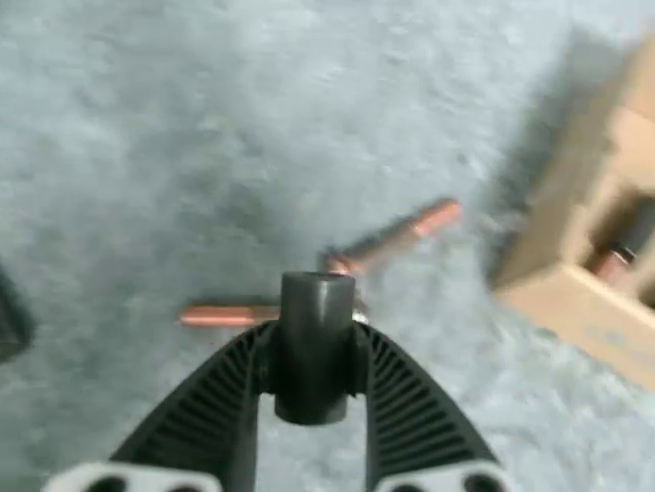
[request] What's nearer the camera in this picture, the surface at 126,269 or the black sleeve @ 317,301? Format: JSON
[reply] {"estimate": "black sleeve @ 317,301"}
[request] In three-dimensional space, how far apart are the black sleeve @ 317,301 and the surface at 87,402? Answer in centimetres. Format: JSON
[reply] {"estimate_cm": 11.5}
[request] From where the camera stands, is the surface at 87,402 or the surface at 452,427 closer? Format: JSON
[reply] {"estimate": "surface at 452,427"}
[request] Give me the depth of the surface at 631,382. Answer in centimetres. Format: JSON
[reply] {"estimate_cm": 21.2}
[request] Which one is more in the foreground, the surface at 293,447 or the surface at 368,211? Format: JSON
[reply] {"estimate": "surface at 293,447"}
[request] What is the distance between the camera and the surface at 97,310? Answer in centimetres. Format: JSON
[reply] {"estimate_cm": 18.1}
